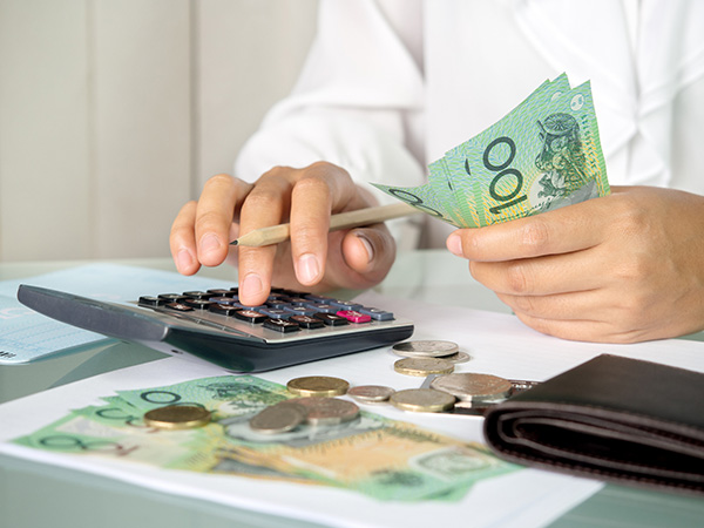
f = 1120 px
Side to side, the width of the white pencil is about 7 millimeters.
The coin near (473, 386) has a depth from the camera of 445 millimeters.
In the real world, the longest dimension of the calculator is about 172 millimeters.
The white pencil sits 618 millimeters from the camera.
